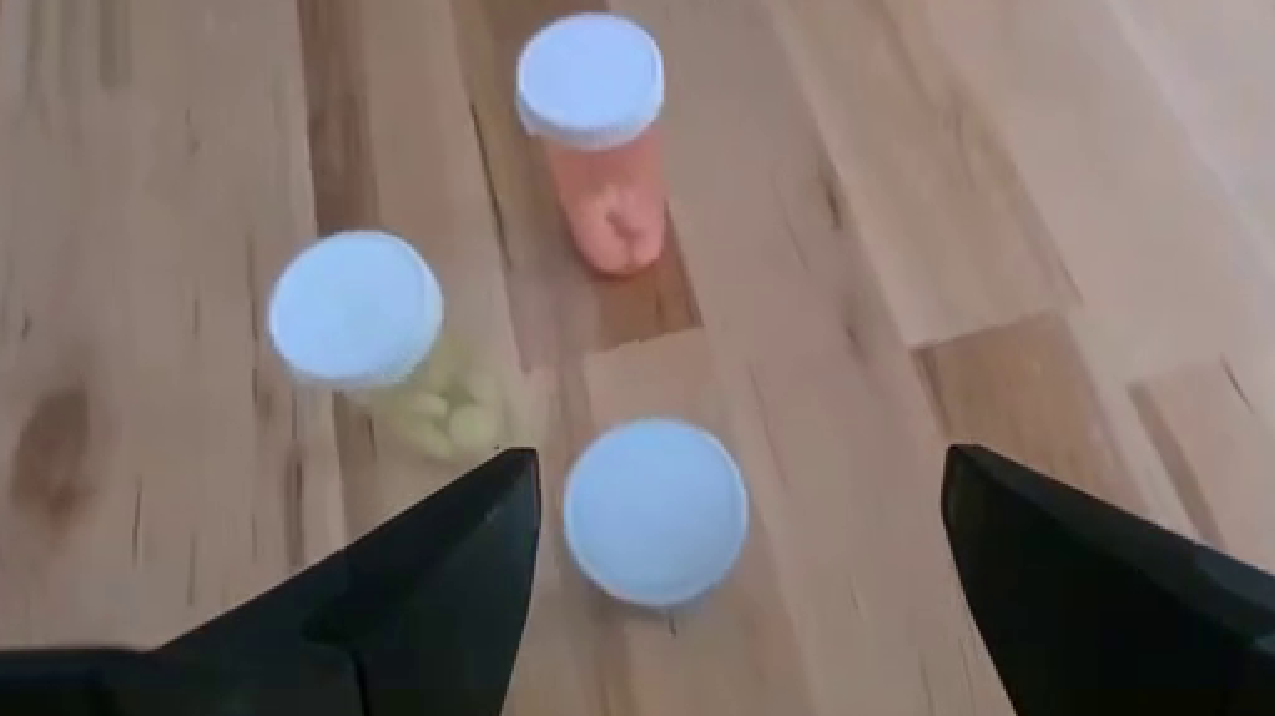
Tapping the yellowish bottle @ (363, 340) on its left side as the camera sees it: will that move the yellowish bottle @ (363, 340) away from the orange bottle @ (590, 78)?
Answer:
No.
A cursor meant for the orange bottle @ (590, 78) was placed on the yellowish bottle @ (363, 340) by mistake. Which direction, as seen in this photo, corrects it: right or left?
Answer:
Right.
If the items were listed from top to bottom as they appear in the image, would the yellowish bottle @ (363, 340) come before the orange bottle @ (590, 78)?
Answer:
No.
